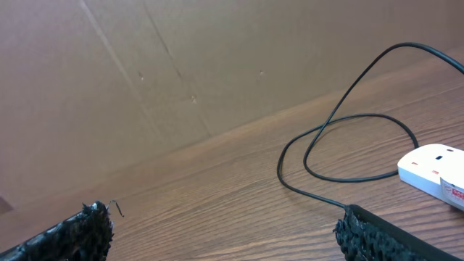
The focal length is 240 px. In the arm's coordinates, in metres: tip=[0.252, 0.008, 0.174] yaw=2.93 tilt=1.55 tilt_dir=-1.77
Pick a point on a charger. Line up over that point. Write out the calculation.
Charger: pixel (348, 178)
Where the gripper would land: below the image
Error right in the image ≈ 0.097 m
Error up in the image ≈ 0.200 m
Image right, in the arm's axes = (cos(yaw), sin(yaw)) = (cos(2.93), sin(2.93)) = (-0.978, 0.210)
Image up, in the arm's axes = (-sin(yaw), cos(yaw)) = (-0.210, -0.978)
Move = error right × image right + error up × image up = 0.097 × (-0.978, 0.210) + 0.200 × (-0.210, -0.978) = (-0.137, -0.175) m
Target = tip + move = (0.252, 0.008) + (-0.137, -0.175) = (0.115, -0.167) m
Distance to move = √((-0.137)² + (-0.175)²) = 0.222 m
Already lined up (within 0.02 m)? 0.222 ≥ 0.02, so no
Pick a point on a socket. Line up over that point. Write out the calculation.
Socket: pixel (431, 166)
Where the gripper would land: below the image
Error right in the image ≈ 0.175 m
Error up in the image ≈ 0.151 m
Image right, in the arm's axes = (cos(yaw), sin(yaw)) = (cos(2.93), sin(2.93)) = (-0.978, 0.210)
Image up, in the arm's axes = (-sin(yaw), cos(yaw)) = (-0.210, -0.978)
Move = error right × image right + error up × image up = 0.175 × (-0.978, 0.210) + 0.151 × (-0.210, -0.978) = (-0.203, -0.111) m
Target = tip + move = (0.252, 0.008) + (-0.203, -0.111) = (0.049, -0.103) m
Distance to move = √((-0.203)² + (-0.111)²) = 0.231 m
Already lined up (within 0.02 m)? 0.231 ≥ 0.02, so no
